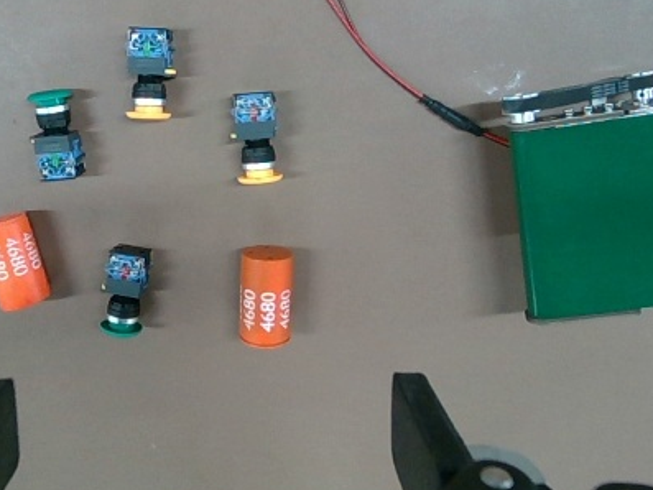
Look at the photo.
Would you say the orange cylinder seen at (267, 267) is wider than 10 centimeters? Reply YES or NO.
NO
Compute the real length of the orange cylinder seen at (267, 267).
About 8.6 centimeters
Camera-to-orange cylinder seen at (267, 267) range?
About 53.6 centimeters
